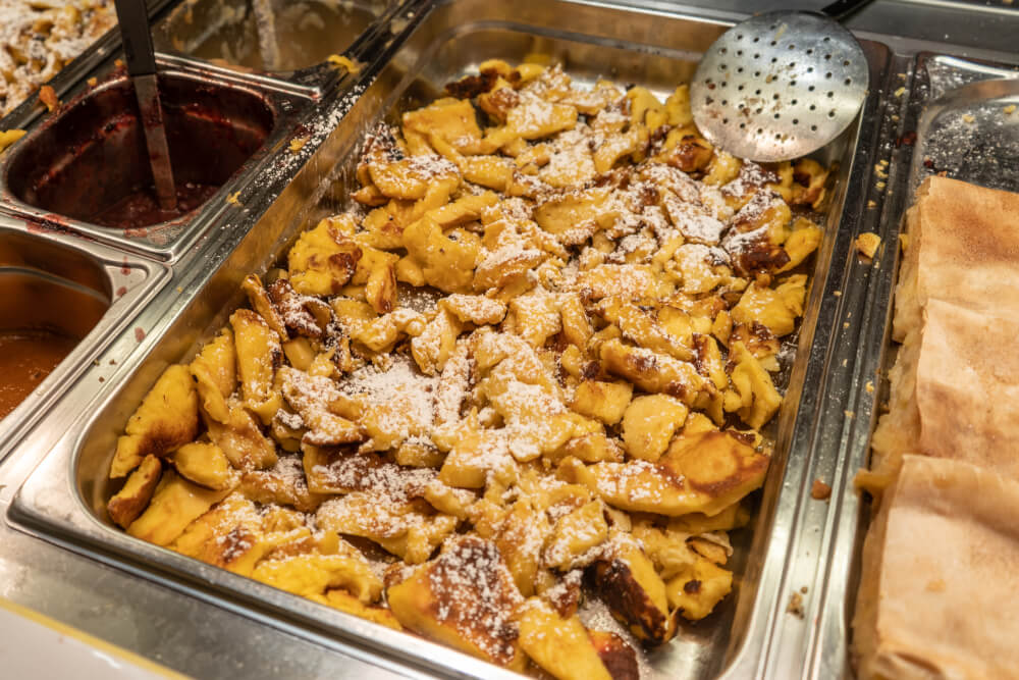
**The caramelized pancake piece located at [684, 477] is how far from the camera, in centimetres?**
47.7 centimetres

